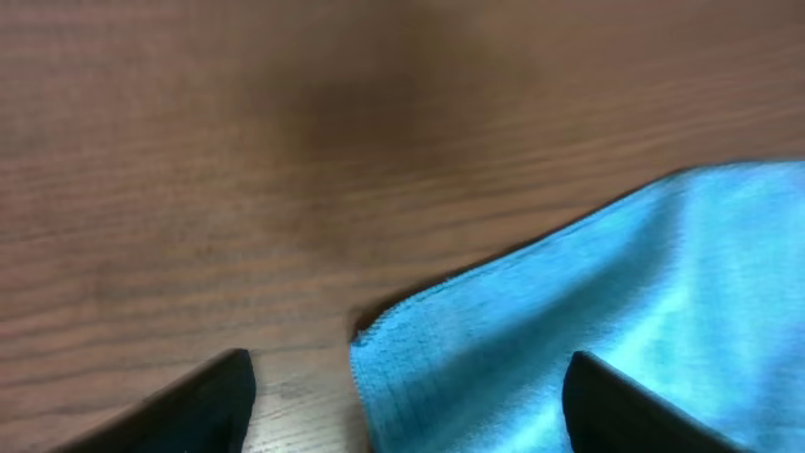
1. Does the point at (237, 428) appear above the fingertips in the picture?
No.
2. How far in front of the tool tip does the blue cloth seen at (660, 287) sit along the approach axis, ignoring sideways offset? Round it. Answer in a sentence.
The forward offset of the blue cloth seen at (660, 287) from the gripper's fingertips along the gripper's pointing direction is 12 cm.
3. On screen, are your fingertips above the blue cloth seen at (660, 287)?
No.
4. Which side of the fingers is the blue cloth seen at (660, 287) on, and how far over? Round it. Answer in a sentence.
The left/right displacement of the blue cloth seen at (660, 287) relative to the tool tip is 14 cm right.
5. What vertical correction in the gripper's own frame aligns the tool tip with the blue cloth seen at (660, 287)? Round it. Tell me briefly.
It's 6 cm down.
